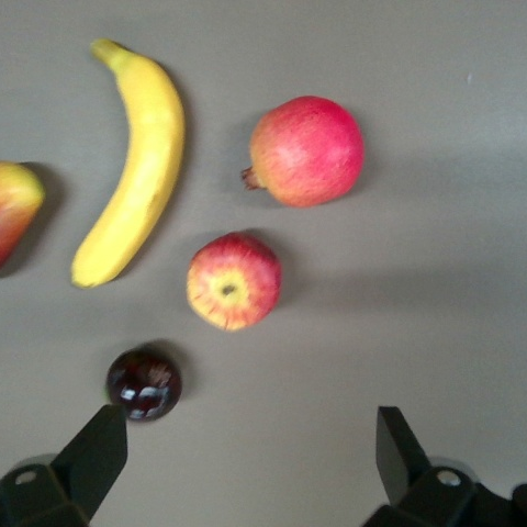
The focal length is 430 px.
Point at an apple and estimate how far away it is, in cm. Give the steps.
Pixel: (234, 280)
Endpoints: (200, 316), (268, 248)
Size in pixels = sqrt((268 - 200)^2 + (316 - 248)^2) = 96 px
Actual size ≈ 6.9 cm
Depth = focal length * actual size / size in pixels = 430 * 6.9 / 96 = 30.9 cm
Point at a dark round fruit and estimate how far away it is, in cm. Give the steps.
Pixel: (144, 384)
Endpoints: (119, 357), (169, 410)
Size in pixels = sqrt((169 - 119)^2 + (410 - 357)^2) = 73 px
Actual size ≈ 5.9 cm
Depth = focal length * actual size / size in pixels = 430 * 5.9 / 73 = 34.8 cm
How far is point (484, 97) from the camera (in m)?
0.322
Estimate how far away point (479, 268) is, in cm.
34.9
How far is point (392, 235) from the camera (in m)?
0.347
